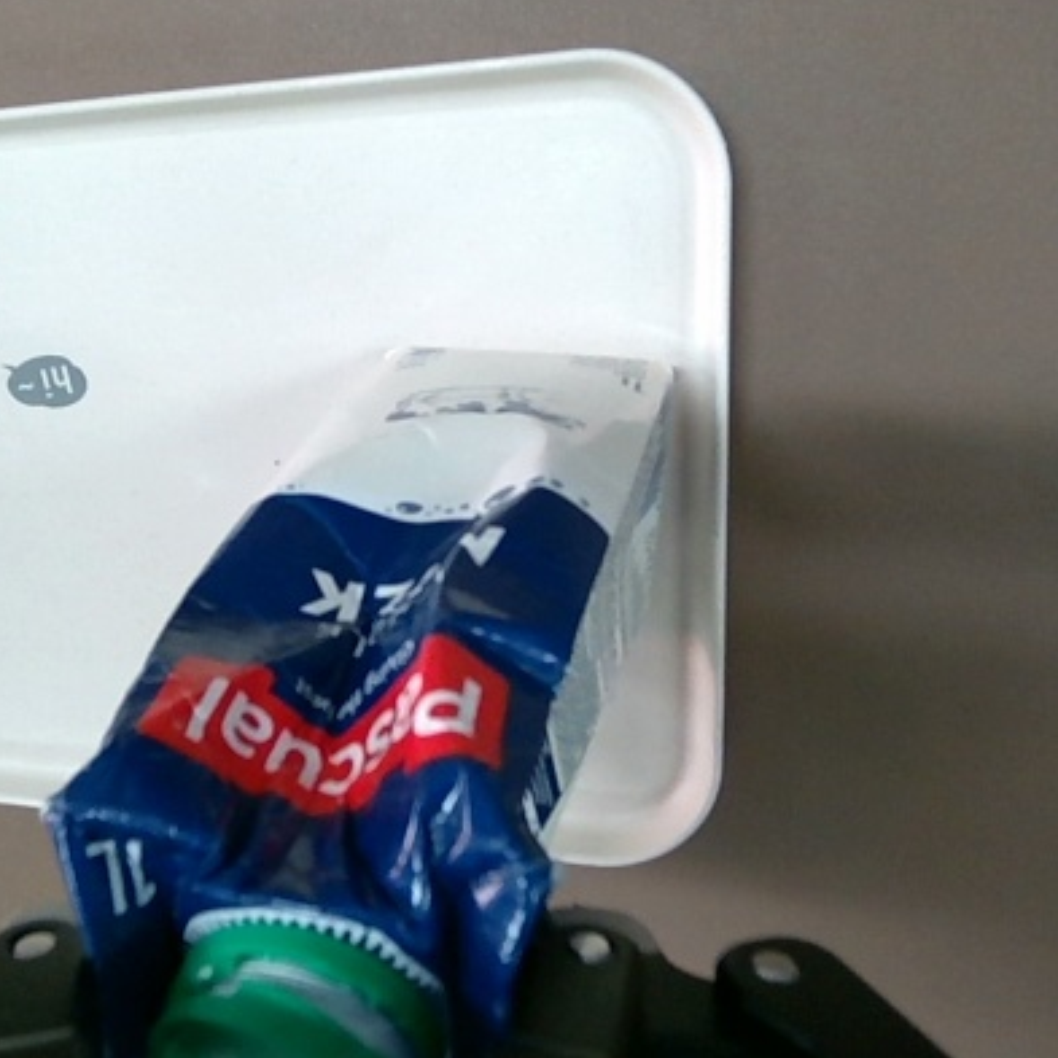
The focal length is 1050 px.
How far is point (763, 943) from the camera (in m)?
0.11
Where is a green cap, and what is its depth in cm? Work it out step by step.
Location: (286, 1029)
Endpoints: (157, 1023), (442, 1023)
Size in pixels = 442 − 157 = 285 px
Real size ≈ 2.9 cm
Depth = focal length × real size ÷ size in pixels = 1050 × 2.9 ÷ 285 = 10.7 cm
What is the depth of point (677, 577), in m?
0.28
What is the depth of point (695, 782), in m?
0.29
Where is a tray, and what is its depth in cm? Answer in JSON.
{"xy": [47, 332], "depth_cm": 31.7}
